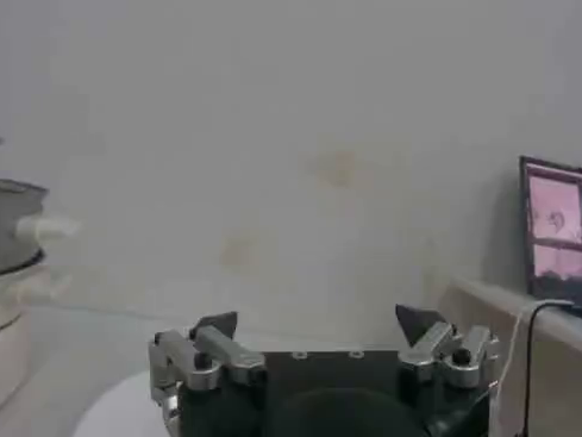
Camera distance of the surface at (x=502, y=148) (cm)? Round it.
75
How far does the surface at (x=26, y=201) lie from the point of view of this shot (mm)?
376
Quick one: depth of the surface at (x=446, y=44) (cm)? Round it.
71
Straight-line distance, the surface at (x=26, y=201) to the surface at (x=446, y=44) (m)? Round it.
0.71
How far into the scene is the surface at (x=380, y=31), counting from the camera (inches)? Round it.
28
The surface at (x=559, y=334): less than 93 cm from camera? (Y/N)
Y
